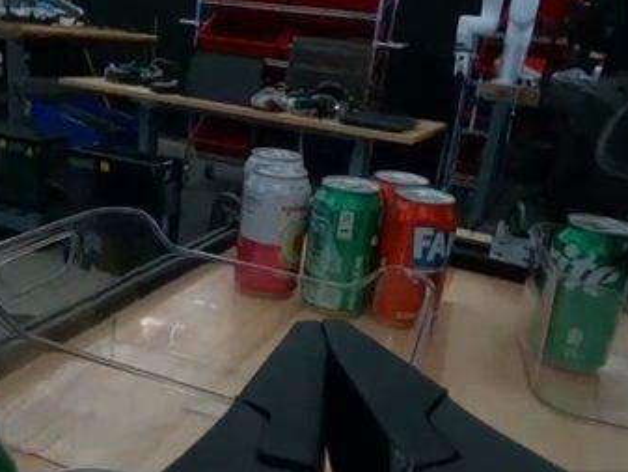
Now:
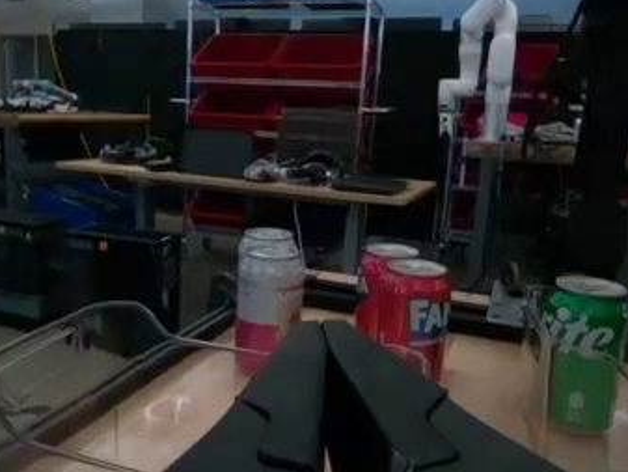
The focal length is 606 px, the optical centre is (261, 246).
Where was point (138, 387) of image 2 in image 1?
[137, 297]
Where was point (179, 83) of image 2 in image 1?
[189, 3]
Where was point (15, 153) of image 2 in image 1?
[18, 67]
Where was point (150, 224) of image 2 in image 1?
[152, 149]
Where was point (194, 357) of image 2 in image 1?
[193, 274]
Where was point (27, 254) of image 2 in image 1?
[27, 170]
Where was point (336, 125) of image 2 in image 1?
[348, 58]
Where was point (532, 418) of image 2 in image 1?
[527, 354]
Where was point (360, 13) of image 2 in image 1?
out of view
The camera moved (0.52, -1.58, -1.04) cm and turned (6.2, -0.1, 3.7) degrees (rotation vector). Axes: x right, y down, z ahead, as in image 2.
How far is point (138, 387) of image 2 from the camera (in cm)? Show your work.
In image 1: (137, 297)
Lens distortion: small
With the camera's turn undone = (137, 297) rotated by (-6.2, 0.1, -3.7) degrees = (142, 372)
Parallax in y = 372 - 387 = -15 px
Pixels from centre = 372 - 246 = 126 px
Depth = (focal length · move down - pixels from centre · move ahead) / parallax = (606 · (-1.58) - 126 · (-1.04)) / (-15) = (-957.48 - (-131.04)) / (-15) = -826.44 / (-15) = 55.1 cm
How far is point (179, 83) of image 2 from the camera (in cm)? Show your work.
In image 1: (189, 3)
Lens distortion: small
With the camera's turn undone = (189, 3) rotated by (-6.2, 0.1, -3.7) degrees = (180, 81)
Parallax in y = 81 - 83 = -2 px, too small to triangulate
Depth by eye ≈ 394.7 cm
